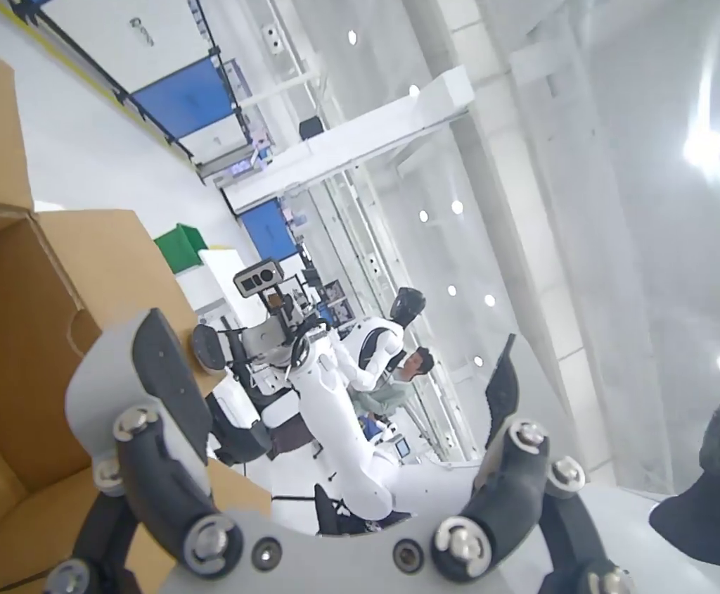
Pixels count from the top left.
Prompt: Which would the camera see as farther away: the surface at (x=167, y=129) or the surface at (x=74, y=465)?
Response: the surface at (x=167, y=129)

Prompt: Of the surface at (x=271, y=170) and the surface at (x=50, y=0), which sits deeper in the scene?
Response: the surface at (x=271, y=170)

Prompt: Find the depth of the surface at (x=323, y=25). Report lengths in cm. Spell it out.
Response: five hundred thirty-five centimetres

